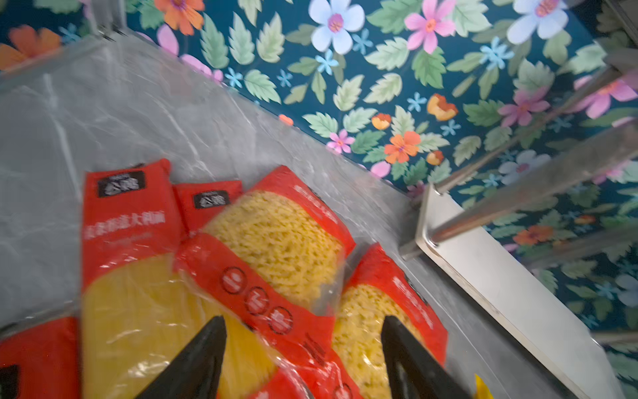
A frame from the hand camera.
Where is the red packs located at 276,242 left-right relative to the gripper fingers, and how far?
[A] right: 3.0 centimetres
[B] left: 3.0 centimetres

[B]

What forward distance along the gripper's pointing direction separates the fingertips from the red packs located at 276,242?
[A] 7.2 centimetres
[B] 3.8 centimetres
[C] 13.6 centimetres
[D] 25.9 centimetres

[C]

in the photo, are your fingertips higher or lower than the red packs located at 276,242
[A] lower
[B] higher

[A]

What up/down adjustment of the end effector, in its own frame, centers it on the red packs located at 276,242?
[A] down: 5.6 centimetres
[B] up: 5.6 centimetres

[A]

